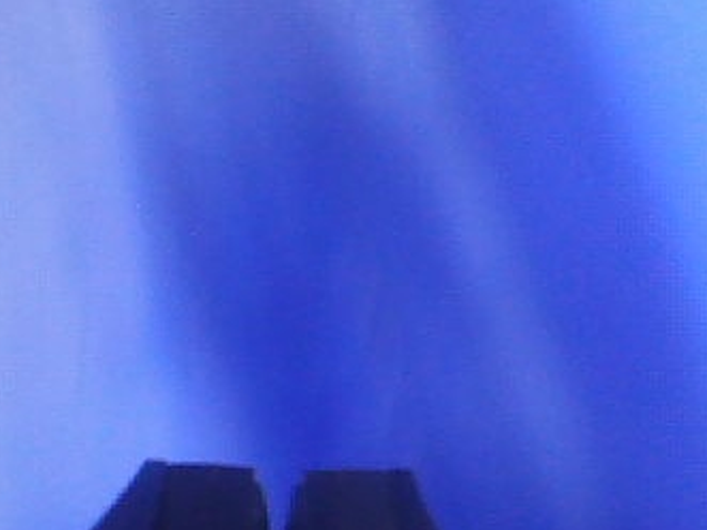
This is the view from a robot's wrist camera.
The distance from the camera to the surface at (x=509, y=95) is 15.4 inches.
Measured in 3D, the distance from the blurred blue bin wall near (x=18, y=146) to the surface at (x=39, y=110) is 0.7 inches.
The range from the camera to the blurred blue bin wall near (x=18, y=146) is 15.3 inches.
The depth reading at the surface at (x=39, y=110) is 15.7 inches.
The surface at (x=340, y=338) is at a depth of 13.5 inches.
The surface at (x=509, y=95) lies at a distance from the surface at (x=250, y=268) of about 4.6 inches.
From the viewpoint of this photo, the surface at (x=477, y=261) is 14.1 inches away.
